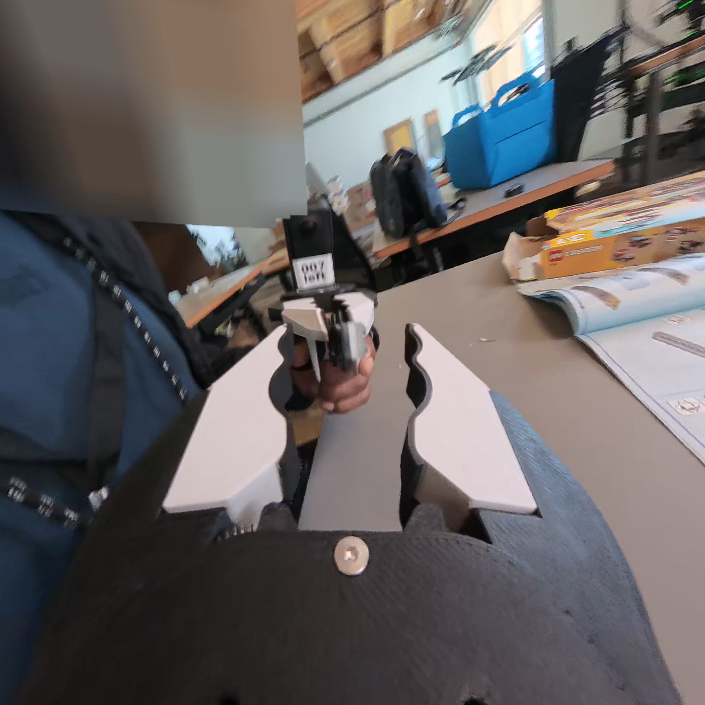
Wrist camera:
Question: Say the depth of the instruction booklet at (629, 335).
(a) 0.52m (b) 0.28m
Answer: (b) 0.28m

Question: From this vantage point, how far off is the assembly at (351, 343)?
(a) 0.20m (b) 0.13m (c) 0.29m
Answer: (b) 0.13m

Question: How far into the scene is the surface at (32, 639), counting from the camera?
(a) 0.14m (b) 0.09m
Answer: (a) 0.14m

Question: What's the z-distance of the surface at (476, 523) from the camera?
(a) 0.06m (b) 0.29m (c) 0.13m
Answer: (a) 0.06m

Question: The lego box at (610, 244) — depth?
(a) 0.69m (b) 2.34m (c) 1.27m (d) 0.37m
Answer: (d) 0.37m

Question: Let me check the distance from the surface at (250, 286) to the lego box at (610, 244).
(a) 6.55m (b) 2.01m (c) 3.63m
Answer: (b) 2.01m

